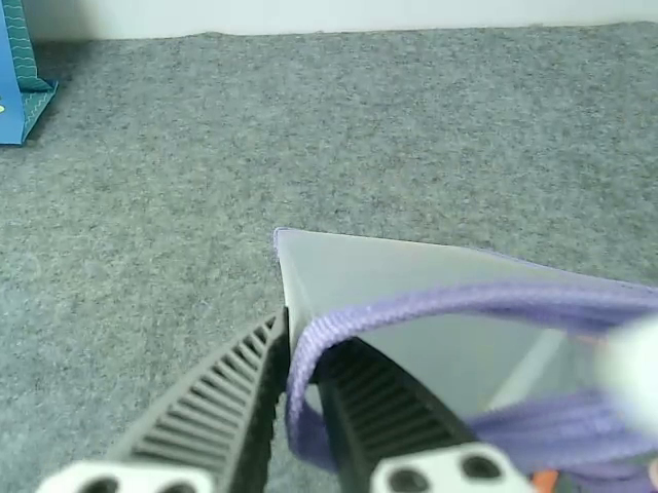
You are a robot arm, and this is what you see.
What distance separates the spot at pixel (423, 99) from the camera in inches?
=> The z-distance from the camera to the spot at pixel (423, 99) is 15.8 inches.
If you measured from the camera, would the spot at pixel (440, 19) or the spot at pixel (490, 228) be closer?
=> Between the spot at pixel (440, 19) and the spot at pixel (490, 228), the lens is nearest to the spot at pixel (490, 228).
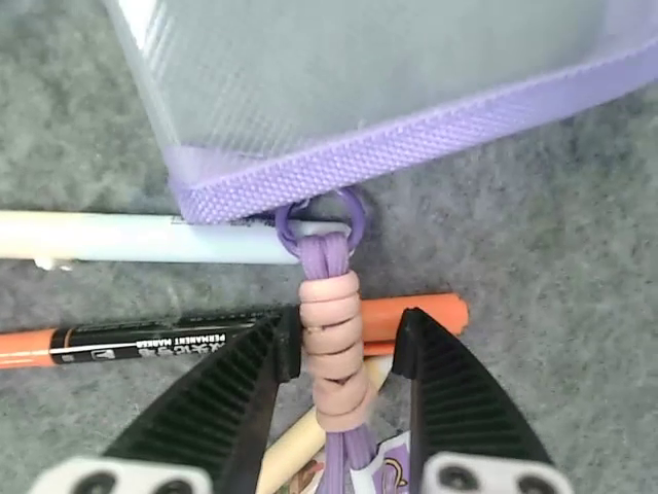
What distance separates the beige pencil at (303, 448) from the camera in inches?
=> The z-distance from the camera to the beige pencil at (303, 448) is 5.5 inches.
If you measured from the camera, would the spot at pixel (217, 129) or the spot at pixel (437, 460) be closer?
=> Between the spot at pixel (217, 129) and the spot at pixel (437, 460), the lens is nearest to the spot at pixel (437, 460).
